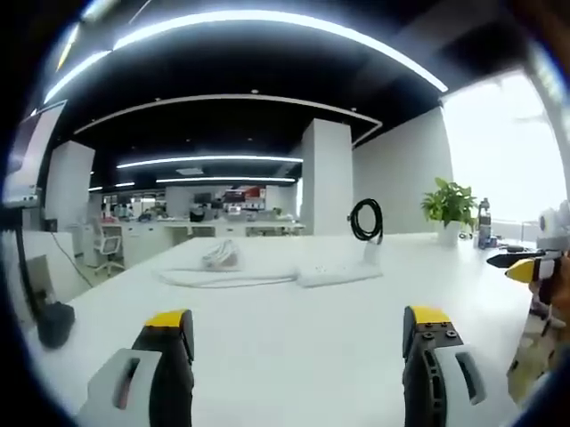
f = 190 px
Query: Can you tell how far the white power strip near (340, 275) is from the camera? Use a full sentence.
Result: Relative to the camera, the white power strip near (340, 275) sits at a depth of 364 millimetres.
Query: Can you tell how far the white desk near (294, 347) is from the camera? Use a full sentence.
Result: Relative to the camera, the white desk near (294, 347) sits at a depth of 166 millimetres.
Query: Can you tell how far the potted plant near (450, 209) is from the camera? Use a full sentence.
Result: Relative to the camera, the potted plant near (450, 209) sits at a depth of 720 millimetres.
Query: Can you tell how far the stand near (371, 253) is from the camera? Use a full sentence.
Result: Relative to the camera, the stand near (371, 253) sits at a depth of 395 millimetres.
